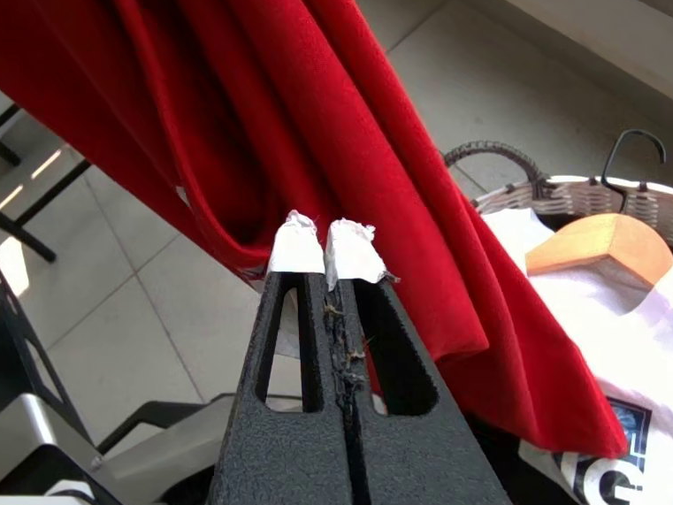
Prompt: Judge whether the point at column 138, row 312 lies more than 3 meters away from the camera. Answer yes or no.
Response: No

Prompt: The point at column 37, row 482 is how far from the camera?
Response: Around 0.426 meters

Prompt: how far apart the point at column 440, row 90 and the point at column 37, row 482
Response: Around 0.909 meters

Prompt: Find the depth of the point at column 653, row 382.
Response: Around 0.447 meters

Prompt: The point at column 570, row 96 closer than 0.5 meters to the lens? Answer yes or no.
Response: No

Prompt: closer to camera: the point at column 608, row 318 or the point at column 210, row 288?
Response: The point at column 608, row 318

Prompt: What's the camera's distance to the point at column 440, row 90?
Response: Around 1.074 meters

